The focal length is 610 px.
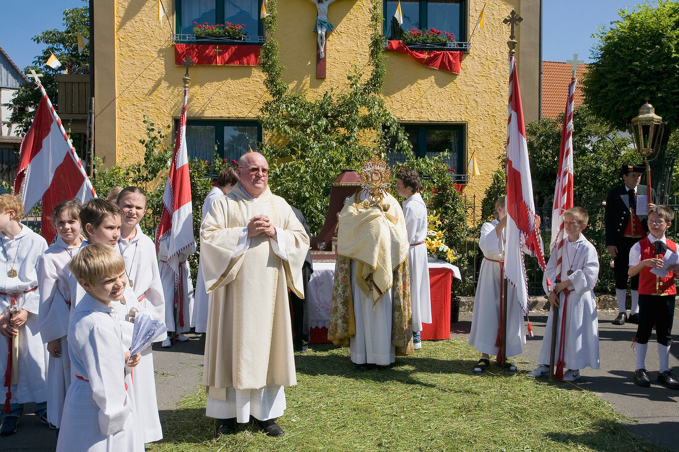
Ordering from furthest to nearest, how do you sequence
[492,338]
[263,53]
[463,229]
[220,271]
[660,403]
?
[263,53], [463,229], [492,338], [660,403], [220,271]

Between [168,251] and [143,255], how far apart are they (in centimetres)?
388

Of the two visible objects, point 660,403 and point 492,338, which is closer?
point 660,403

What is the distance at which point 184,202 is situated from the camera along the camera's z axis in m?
8.15

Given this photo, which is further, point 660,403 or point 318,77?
point 318,77

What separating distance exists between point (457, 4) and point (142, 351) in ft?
38.1

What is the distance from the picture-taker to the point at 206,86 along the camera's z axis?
40.7ft

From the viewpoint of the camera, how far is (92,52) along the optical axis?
12211 mm

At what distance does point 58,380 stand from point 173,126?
29.2 ft

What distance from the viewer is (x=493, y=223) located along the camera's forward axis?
6887mm

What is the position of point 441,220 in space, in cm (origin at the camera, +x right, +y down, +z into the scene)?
(167, -9, 1000)

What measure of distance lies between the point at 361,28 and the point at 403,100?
5.69 ft

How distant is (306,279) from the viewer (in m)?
7.40

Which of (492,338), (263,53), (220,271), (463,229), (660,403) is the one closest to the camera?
(220,271)

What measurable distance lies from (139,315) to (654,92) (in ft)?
38.4

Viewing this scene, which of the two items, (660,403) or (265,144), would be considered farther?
(265,144)

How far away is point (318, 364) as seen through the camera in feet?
22.2

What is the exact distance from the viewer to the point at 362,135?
41.5 feet

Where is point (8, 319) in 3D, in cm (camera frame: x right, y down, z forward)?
(-264, 74, 485)

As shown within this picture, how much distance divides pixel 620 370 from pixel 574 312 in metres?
1.16

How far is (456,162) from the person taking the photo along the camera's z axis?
13148 millimetres

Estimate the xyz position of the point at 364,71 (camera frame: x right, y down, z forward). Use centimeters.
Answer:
(52, -321, 1265)

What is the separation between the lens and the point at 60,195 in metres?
5.91
